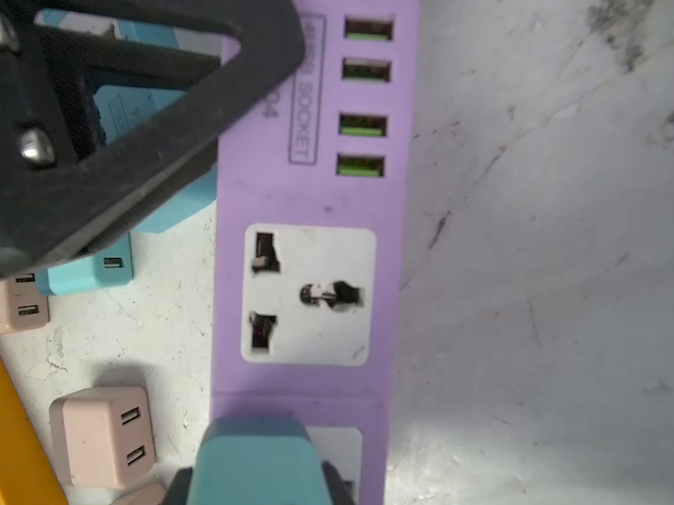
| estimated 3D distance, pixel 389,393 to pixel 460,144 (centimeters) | 8.3 |
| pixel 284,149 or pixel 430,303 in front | pixel 284,149 |
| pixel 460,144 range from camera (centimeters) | 14.0 |
